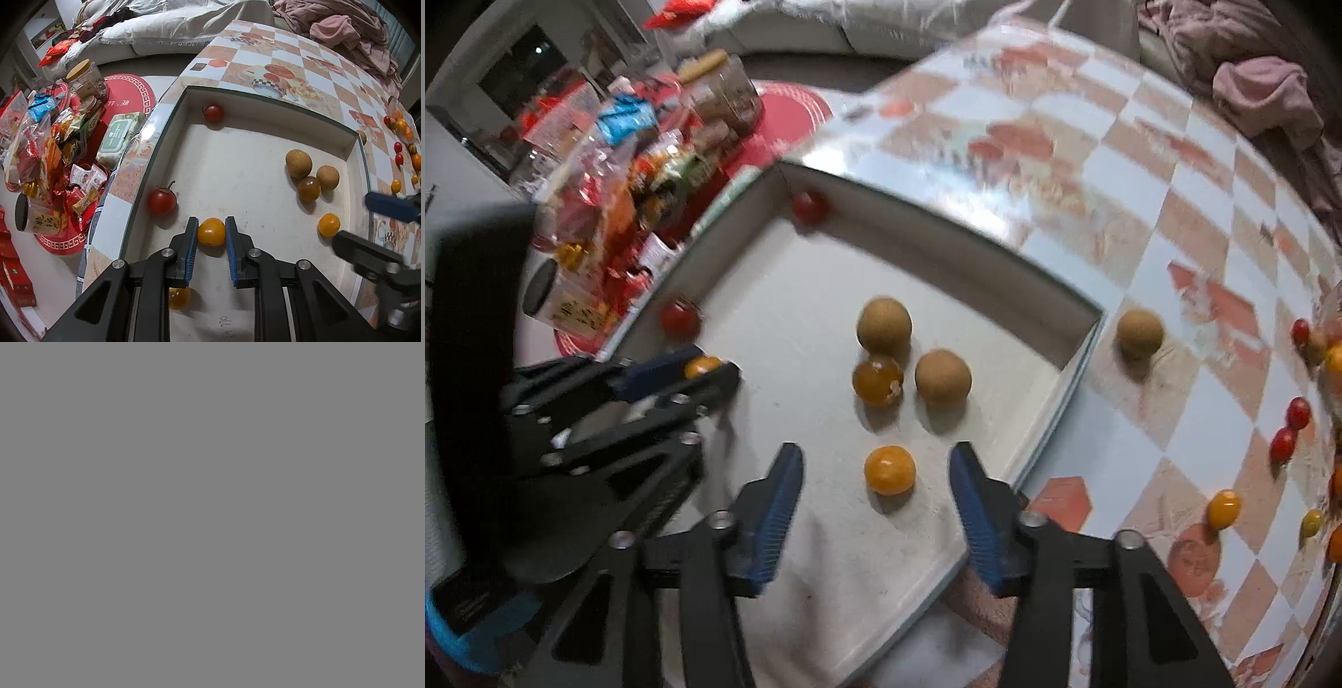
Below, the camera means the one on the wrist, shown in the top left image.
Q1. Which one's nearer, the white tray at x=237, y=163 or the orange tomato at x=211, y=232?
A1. The orange tomato

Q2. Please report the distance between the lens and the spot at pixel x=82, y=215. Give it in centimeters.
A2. Around 29.1 centimeters

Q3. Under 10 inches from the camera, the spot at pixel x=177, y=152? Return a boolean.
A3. True

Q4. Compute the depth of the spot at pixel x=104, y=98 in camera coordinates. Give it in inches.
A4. Around 17.8 inches

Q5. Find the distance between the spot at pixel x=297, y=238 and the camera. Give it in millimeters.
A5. Around 124 millimeters

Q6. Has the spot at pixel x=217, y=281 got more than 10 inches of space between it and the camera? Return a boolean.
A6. False

